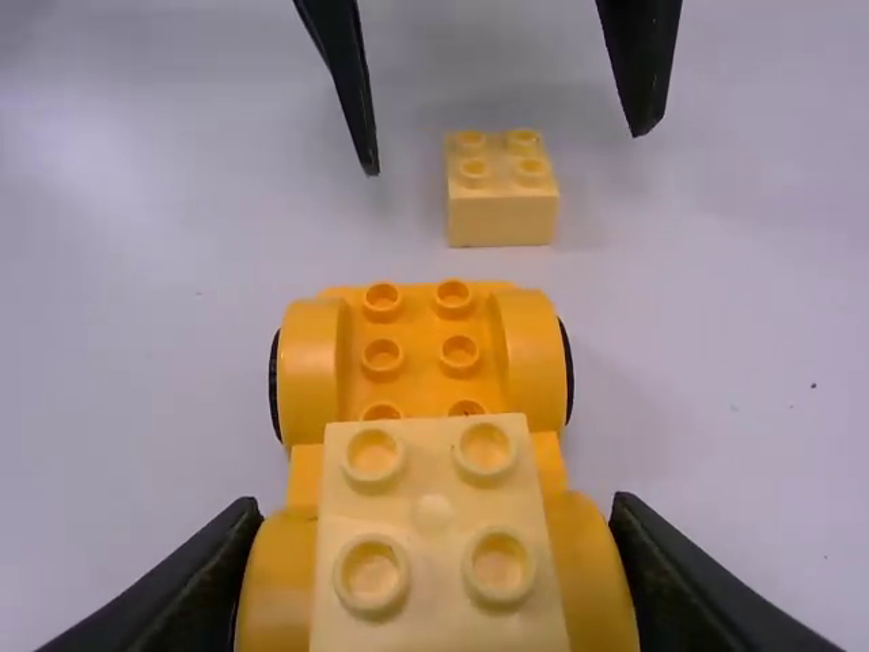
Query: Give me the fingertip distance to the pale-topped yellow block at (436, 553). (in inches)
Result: 1 inch.
